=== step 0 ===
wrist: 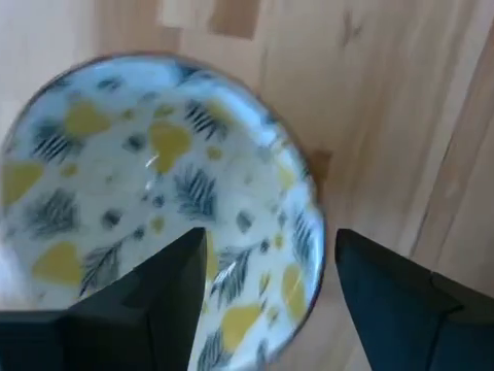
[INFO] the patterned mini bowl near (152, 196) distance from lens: 15.7 cm
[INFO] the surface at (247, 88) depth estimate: 15.0 cm
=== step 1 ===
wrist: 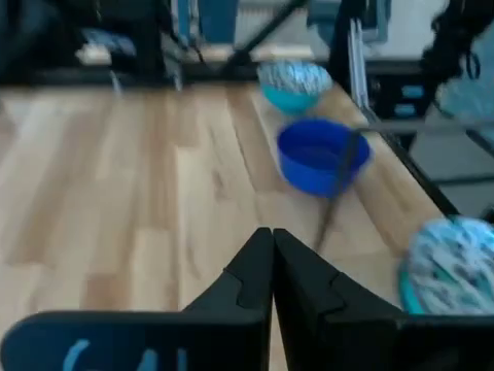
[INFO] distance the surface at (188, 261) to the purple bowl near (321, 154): 23.7 cm
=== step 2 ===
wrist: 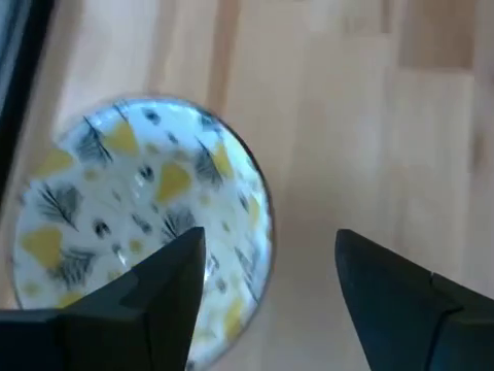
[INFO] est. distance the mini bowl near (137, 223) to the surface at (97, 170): 3.5 cm
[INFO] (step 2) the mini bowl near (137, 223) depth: 18.2 cm
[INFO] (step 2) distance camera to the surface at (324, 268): 16.7 cm
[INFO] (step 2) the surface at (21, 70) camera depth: 22.3 cm
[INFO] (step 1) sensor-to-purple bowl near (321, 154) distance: 46.1 cm
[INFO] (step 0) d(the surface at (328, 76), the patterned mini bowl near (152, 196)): 9.5 cm
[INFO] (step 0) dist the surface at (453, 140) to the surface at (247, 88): 8.9 cm
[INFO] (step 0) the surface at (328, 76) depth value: 14.1 cm
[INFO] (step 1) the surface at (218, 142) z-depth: 48.3 cm
